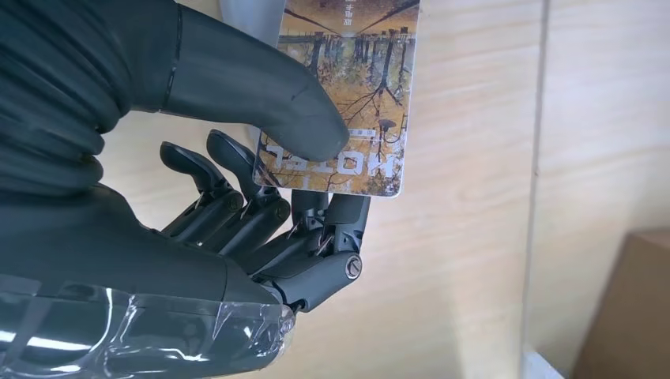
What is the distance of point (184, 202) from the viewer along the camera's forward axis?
0.237 meters

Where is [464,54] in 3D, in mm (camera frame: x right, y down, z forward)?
(93, -100, 243)

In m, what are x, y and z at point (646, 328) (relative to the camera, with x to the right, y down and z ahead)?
(0.312, 0.135, 0.337)

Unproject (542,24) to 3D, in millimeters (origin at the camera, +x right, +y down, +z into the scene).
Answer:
(154, -126, 249)

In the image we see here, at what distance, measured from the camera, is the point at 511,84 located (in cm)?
25.9

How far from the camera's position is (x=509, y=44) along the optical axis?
0.815 ft

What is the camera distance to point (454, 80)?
0.811 ft

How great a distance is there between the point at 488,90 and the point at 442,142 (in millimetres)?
52

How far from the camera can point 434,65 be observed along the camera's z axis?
0.240 m

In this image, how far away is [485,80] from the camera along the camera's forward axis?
0.830 ft

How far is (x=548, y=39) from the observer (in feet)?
0.836

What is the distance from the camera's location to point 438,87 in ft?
0.808

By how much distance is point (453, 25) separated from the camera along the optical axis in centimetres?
23.4
